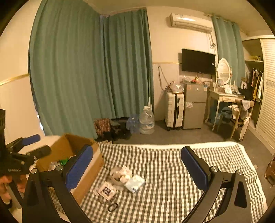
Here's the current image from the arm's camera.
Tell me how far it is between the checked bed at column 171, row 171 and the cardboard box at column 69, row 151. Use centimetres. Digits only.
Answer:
51.6
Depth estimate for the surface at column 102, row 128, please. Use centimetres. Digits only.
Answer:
168.6
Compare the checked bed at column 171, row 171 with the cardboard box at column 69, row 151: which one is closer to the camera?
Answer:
checked bed
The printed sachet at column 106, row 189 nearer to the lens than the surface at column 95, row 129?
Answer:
yes
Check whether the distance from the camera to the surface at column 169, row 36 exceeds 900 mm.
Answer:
yes
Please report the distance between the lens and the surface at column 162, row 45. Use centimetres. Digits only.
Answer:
156.5
